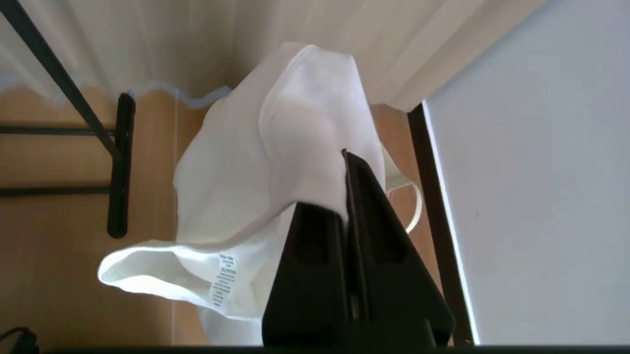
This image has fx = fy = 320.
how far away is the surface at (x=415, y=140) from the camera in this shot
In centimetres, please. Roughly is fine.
Roughly 116 cm from the viewpoint.
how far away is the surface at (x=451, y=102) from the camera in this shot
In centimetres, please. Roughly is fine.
Roughly 102 cm from the viewpoint.
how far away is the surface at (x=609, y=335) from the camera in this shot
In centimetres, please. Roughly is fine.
Roughly 65 cm from the viewpoint.
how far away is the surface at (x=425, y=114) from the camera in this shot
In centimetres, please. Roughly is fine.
Roughly 112 cm from the viewpoint.
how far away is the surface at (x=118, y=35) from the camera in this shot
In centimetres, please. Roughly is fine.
Roughly 72 cm from the viewpoint.
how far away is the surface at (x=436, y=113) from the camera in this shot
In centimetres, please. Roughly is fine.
Roughly 109 cm from the viewpoint.
